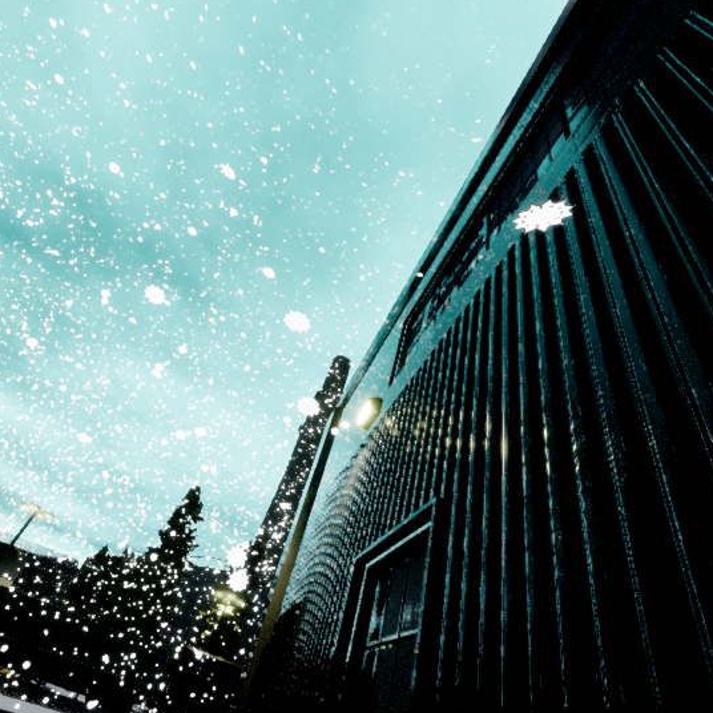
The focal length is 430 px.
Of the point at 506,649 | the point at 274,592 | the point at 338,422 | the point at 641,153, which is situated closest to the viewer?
the point at 506,649

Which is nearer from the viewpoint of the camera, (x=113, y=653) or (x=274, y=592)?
(x=274, y=592)

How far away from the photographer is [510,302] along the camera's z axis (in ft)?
10.1

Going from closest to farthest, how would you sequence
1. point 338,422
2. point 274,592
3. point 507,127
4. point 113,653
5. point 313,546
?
point 507,127, point 313,546, point 274,592, point 338,422, point 113,653

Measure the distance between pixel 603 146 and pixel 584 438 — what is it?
1.98 m

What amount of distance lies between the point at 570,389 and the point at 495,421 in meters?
0.61

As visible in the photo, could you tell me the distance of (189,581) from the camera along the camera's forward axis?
44273 millimetres

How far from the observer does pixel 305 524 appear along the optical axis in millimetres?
7831

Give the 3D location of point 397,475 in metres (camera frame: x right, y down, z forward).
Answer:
(0.37, 1.10, 3.88)

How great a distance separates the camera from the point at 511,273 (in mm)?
3313

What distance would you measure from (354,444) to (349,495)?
1217 millimetres

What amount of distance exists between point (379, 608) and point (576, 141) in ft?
12.5

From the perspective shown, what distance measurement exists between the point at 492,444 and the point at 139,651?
36.2m

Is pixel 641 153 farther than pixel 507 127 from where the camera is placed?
No

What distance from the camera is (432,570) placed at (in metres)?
2.42

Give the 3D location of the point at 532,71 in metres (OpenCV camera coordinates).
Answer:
(1.91, -3.10, 4.90)

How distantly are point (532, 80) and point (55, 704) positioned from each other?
34.5 m

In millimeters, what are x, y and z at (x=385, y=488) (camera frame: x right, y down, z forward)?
(272, 1285, 4061)

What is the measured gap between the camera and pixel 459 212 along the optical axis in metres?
6.09

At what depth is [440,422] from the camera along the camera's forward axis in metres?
3.39

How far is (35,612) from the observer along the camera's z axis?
83.1ft

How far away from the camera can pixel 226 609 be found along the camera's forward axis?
35724 millimetres

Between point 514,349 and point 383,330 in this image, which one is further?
point 383,330
